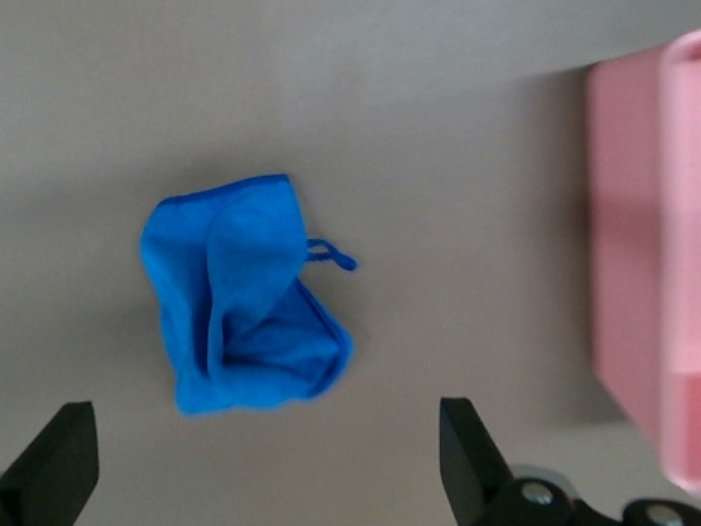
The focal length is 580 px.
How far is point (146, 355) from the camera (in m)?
0.408
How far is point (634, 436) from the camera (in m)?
0.413
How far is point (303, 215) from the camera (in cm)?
38.9
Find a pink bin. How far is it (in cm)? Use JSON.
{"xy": [698, 233], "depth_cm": 38.5}
